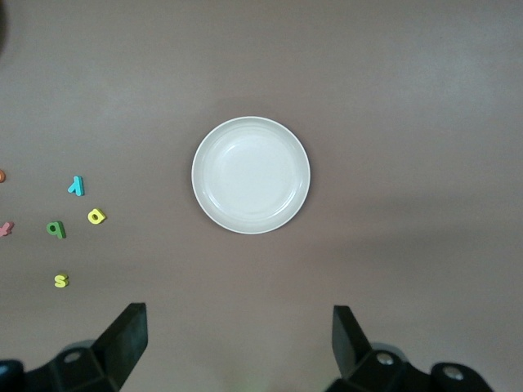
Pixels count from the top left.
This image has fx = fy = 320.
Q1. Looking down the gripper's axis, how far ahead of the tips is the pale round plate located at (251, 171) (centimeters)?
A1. ~39.7 centimetres

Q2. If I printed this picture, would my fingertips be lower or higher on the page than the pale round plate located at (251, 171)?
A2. lower

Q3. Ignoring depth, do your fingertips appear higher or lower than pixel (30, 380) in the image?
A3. higher

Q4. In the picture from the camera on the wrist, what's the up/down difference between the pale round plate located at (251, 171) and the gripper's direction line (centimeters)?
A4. 6.0 centimetres up

